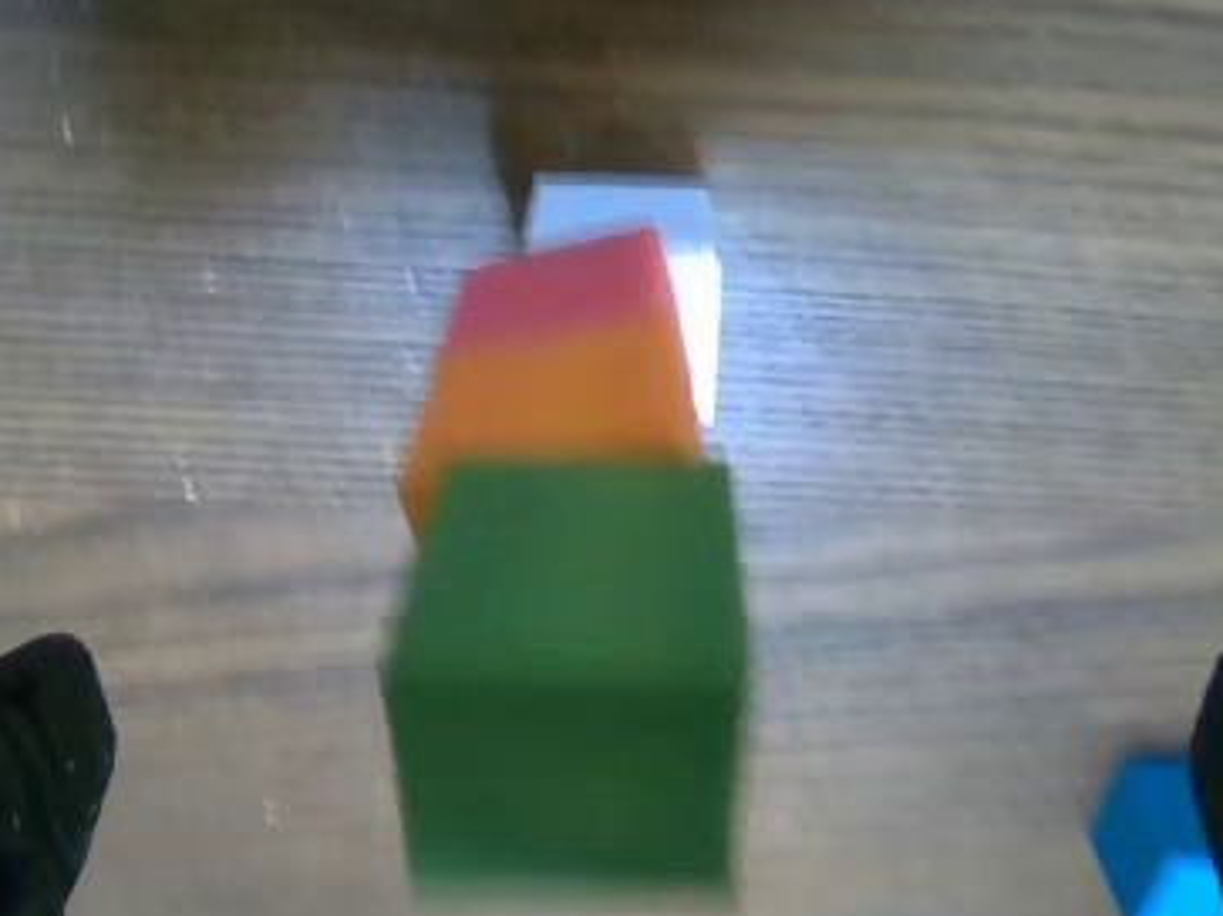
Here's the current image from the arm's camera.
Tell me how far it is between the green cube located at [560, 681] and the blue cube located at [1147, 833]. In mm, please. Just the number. 188
